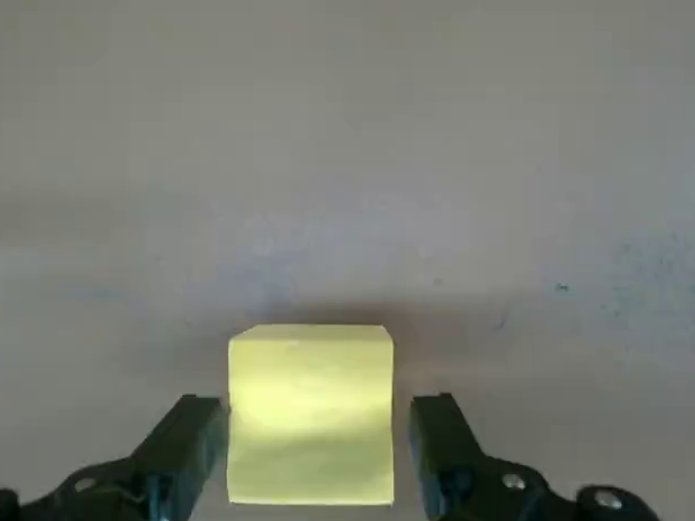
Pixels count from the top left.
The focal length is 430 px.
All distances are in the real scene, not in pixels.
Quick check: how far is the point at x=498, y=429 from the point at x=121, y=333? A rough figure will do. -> 0.19 m
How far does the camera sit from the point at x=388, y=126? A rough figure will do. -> 0.22 m
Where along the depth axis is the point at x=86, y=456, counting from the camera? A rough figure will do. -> 0.21 m
